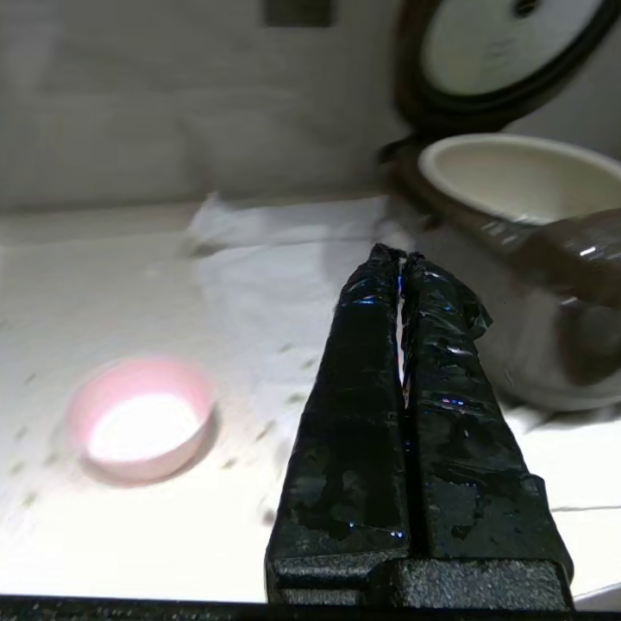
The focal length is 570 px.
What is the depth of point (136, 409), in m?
0.508
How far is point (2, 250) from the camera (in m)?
0.696
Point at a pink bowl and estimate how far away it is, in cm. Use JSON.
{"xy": [141, 408], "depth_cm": 51.0}
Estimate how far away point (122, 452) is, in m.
0.479
